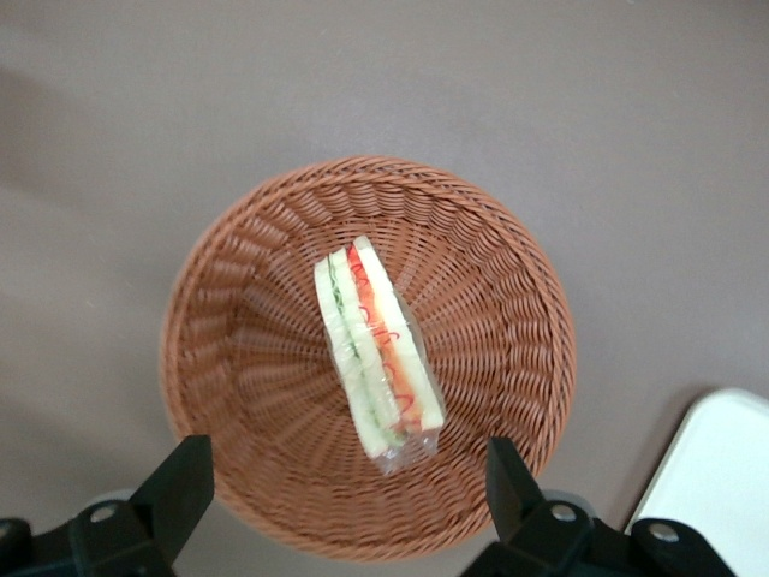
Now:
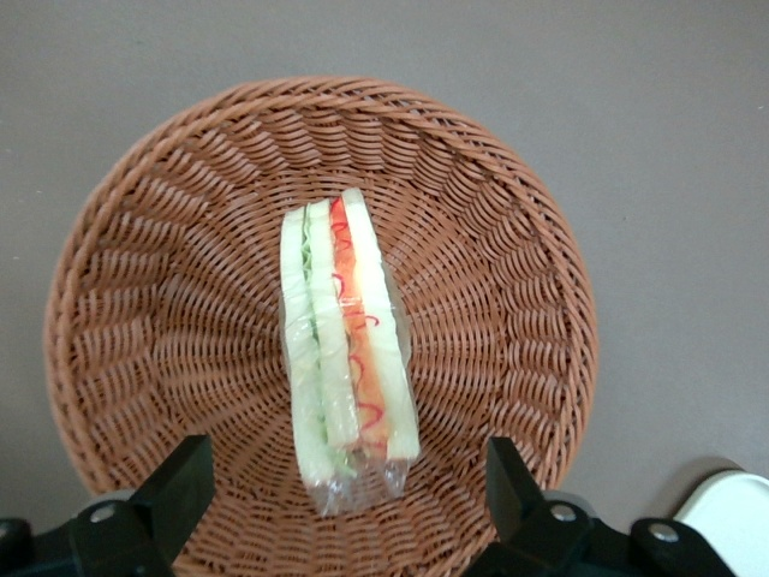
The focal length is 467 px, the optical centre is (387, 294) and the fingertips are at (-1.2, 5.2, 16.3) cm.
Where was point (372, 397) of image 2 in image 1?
[404, 390]
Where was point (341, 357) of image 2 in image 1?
[378, 366]
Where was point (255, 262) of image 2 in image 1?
[299, 305]
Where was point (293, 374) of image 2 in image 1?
[346, 384]
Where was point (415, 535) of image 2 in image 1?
[462, 489]
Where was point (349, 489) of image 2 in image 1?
[400, 454]
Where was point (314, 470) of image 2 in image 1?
[374, 447]
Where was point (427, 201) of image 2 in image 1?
[419, 230]
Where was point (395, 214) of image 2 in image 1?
[397, 246]
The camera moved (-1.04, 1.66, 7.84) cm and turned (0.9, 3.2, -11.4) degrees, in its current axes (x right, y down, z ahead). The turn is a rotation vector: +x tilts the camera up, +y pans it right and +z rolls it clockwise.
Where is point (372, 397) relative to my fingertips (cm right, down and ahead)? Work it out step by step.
Match in image 1: (404, 390)
Lens distortion: small
Without the rotation = (404, 390) rotated by (-0.9, -3.2, 11.4) degrees = (358, 397)
Disparity in x = 358 - 372 = -14 px
Pixels from centre = 358 - 387 = -29 px
Depth = (focal length · move right - pixels from centre · move ahead) / disparity = (467 · (-1.04) - (-29) · 7.84) / (-14) = (-485.68 - (-227.36)) / (-14) = -258.32 / (-14) = 18.5 cm
Right of the camera = (x - centre x) · depth / focal length = (372 - 387) · 18.5 / 467 = -0.6 cm
Down from the camera = (y - centre y) · depth / focal length = (397 - 294) · 18.5 / 467 = 4.1 cm
Offset = (right, down, depth) - fingertips = (-0.6, 4.1, 18.5) - (-1.2, 5.2, 16.3) = (0.6, -1.1, 2.2) cm
Between the fingers? no
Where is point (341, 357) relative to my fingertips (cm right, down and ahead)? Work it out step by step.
Match in image 1: (378, 366)
Lens distortion: small, but there's too little parallax to triangulate reliably
Depth ≈ 19.7 cm
Right of the camera = (x - centre x) · depth / focal length = (341 - 387) · 19.7 / 467 = -1.9 cm
Down from the camera = (y - centre y) · depth / focal length = (357 - 294) · 19.7 / 467 = 2.7 cm
Offset = (right, down, depth) - fingertips = (-1.9, 2.7, 19.7) - (-1.2, 5.2, 16.3) = (-0.7, -2.5, 3.4) cm
Between the fingers? no
